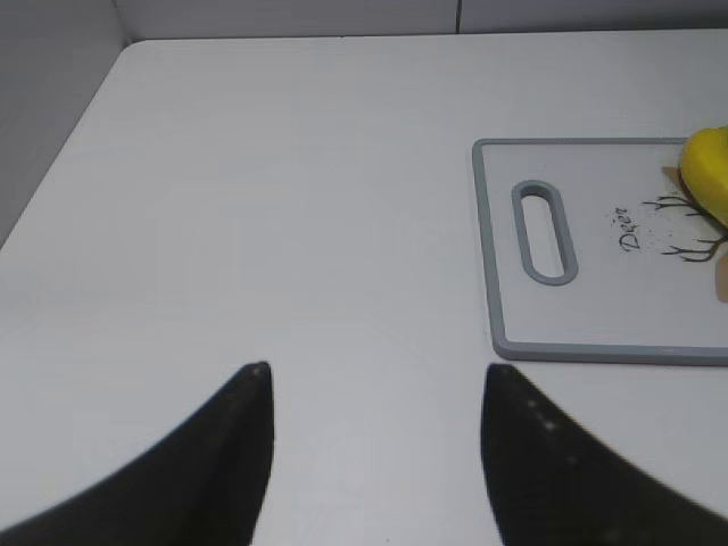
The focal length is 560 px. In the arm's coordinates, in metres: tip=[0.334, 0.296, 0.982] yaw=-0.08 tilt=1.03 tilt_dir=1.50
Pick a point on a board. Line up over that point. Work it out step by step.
Board: at (490, 262)
Where the gripper would land: below the image
Gap right in the image ≈ 0.091 m
Gap up in the image ≈ 0.217 m
Image right, in the arm's axes = (cos(yaw), sin(yaw)) = (cos(-0.08), sin(-0.08)) = (0.997, -0.080)
Image up, in the arm's axes = (-sin(yaw), cos(yaw)) = (0.080, 0.997)
Move = gap right × image right + gap up × image up = 0.091 × (0.997, -0.080) + 0.217 × (0.080, 0.997) = (0.108, 0.209) m
New position = tip + move = (0.334, 0.296) + (0.108, 0.209) = (0.442, 0.505) m
Length of the move = √(0.108² + 0.209²) = 0.235 m
Lined up before moving (within 0.02 m)? 0.235 ≥ 0.02, so no
